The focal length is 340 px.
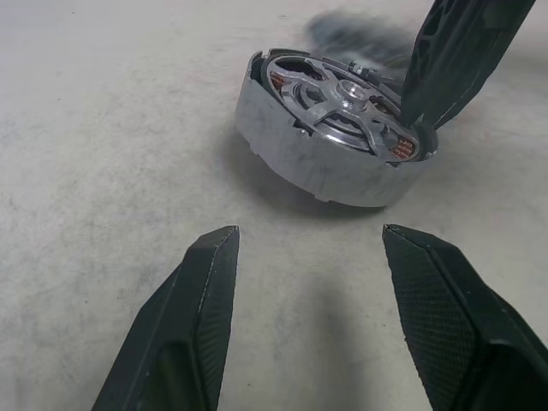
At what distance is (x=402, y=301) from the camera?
9.1 centimetres

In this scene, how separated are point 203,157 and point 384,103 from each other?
0.09 meters

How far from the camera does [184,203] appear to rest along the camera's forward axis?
139 millimetres

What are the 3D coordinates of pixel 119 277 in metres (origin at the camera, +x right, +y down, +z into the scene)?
(-0.053, 0.024, 0.114)

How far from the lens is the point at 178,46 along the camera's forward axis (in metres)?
0.24

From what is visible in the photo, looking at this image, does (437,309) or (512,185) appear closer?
(437,309)

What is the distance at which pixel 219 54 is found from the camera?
0.23 m

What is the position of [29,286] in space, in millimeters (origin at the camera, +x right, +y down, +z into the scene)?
(-82, 26, 110)

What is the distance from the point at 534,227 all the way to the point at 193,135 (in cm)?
16.5

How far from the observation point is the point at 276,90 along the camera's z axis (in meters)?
0.13

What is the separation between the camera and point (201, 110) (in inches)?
7.26

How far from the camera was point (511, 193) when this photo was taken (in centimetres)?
16.3

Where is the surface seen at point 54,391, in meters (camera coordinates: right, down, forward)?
(-0.060, 0.051, 0.091)

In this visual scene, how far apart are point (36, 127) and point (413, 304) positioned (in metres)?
0.19

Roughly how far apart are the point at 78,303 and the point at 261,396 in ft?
0.21

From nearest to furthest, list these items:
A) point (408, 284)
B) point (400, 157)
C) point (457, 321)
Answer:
point (457, 321) → point (408, 284) → point (400, 157)

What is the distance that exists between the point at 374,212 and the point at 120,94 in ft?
0.51

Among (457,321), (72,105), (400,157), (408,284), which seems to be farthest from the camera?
(72,105)

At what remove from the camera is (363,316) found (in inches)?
4.45

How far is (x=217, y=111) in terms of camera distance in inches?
7.25

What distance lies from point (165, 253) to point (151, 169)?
0.05m

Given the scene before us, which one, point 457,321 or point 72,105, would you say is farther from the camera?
point 72,105

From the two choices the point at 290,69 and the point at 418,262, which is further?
the point at 290,69
